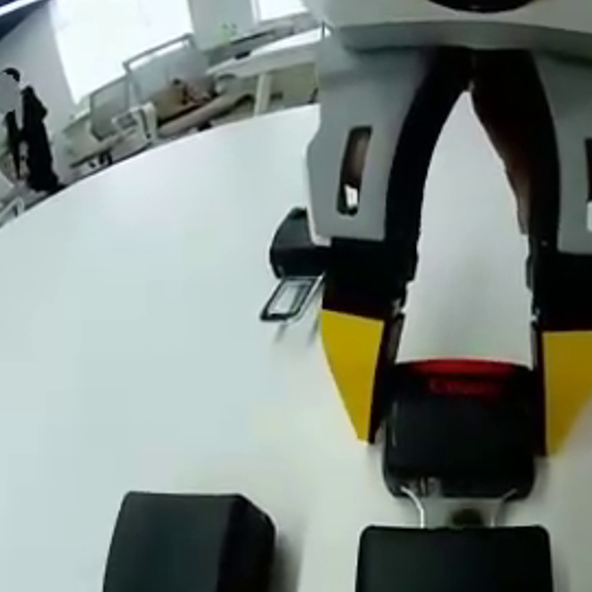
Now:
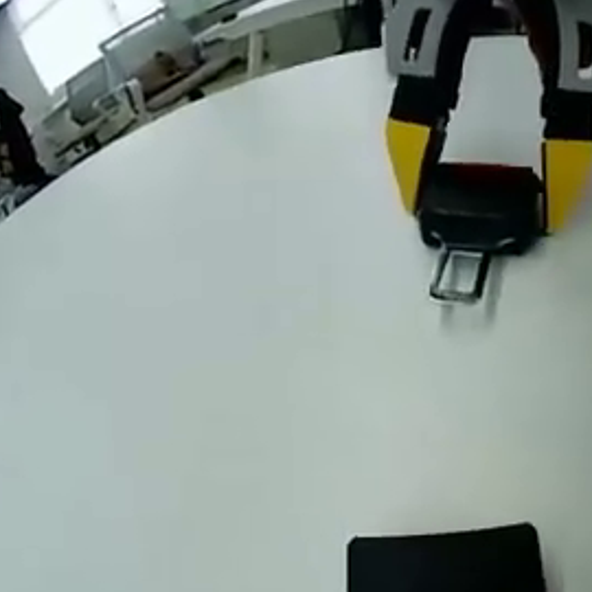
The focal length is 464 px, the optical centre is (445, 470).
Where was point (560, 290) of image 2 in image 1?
hidden
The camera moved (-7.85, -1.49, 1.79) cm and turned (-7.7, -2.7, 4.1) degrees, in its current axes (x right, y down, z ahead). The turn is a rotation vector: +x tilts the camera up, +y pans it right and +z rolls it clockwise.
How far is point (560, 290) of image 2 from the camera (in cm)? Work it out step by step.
Match in image 1: hidden, so can't triangulate
Depth by eye ≈ 17.3 cm
